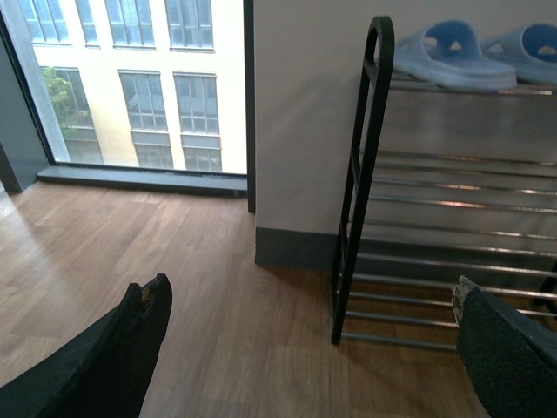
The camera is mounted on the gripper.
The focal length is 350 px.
(1) Looking at this photo, what's the depth of the point at (526, 336)? Use centimeters.
Solution: roughly 7.3 cm
(2) Kindly provide the distance between the point at (535, 350) and the point at (76, 304). Use centimeters.
Solution: roughly 87.1 cm
(3) does the point at (176, 214) exceed 200 cm in distance from the camera
Write 1 for yes and 0 for no.
Solution: 0
(4) Which has more distance from the camera: the point at (488, 387) or the point at (222, 347)?
Solution: the point at (222, 347)
